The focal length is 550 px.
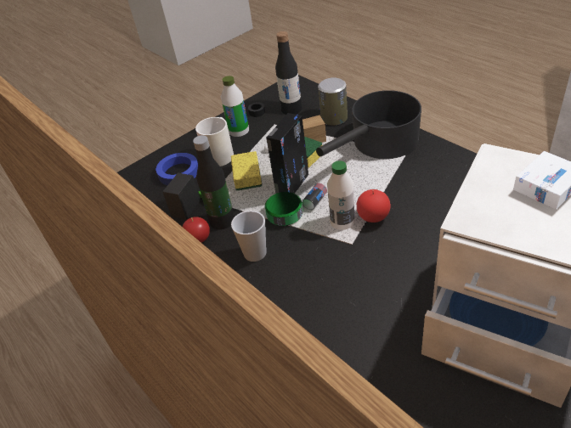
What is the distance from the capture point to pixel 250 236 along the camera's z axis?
111.3 cm

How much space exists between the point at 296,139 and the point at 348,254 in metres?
0.290

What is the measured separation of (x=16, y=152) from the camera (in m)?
0.950

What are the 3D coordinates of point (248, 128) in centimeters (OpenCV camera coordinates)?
(-10.3, -23.8, 153.7)

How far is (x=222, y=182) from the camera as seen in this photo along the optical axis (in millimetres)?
1185

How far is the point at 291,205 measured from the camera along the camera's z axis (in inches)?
48.80

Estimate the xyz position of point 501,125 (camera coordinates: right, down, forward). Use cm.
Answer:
(96.1, -39.5, 244.3)

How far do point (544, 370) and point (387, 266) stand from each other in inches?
14.63

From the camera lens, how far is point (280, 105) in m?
1.578

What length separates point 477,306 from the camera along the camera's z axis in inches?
39.96

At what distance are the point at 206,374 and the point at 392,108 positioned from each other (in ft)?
3.161

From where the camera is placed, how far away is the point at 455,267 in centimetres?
86.6

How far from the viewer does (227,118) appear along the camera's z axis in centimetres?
149.5

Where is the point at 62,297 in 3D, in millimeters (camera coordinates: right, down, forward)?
(-809, 303, 2002)

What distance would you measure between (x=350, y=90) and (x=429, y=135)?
1.434m

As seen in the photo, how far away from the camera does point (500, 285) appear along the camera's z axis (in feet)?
2.764

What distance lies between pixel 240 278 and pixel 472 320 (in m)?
0.667
